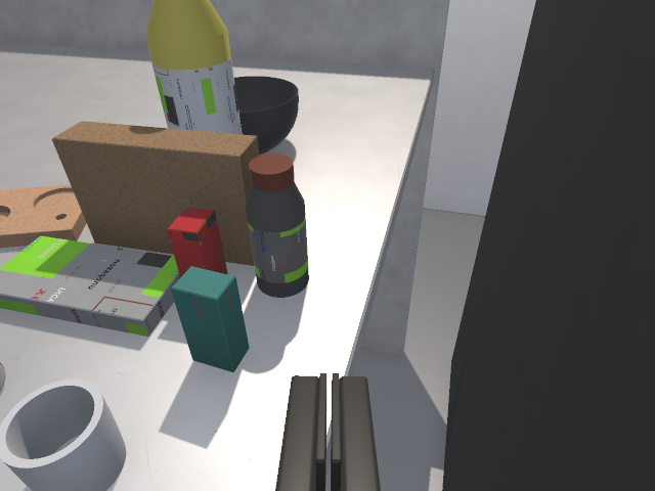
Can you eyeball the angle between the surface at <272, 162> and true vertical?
90°
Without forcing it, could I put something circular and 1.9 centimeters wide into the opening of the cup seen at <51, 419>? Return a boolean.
True
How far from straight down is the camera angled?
52°
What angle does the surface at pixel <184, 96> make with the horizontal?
90°
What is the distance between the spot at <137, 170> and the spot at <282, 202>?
12.7 centimeters
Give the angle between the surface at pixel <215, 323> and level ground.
90°
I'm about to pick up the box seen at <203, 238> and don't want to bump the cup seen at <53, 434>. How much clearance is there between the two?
11.3 centimeters
